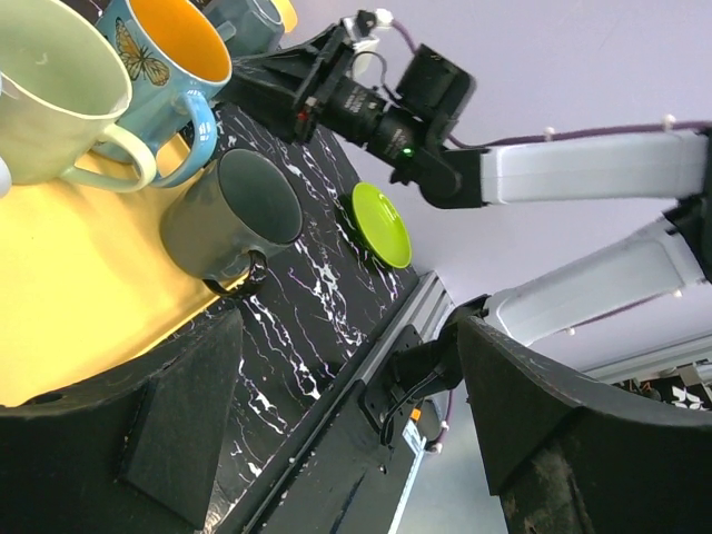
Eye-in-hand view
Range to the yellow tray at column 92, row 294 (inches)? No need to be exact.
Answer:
12 inches, roughly.
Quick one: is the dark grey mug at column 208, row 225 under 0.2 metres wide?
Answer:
yes
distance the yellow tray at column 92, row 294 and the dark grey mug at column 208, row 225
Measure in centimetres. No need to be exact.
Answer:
Close to 9 centimetres.
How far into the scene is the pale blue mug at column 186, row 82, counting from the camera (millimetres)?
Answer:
The camera is 295 millimetres from the pale blue mug at column 186, row 82.
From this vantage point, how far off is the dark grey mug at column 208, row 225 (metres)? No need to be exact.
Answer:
0.32 metres.
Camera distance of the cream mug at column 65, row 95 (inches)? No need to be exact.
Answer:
12 inches, roughly.
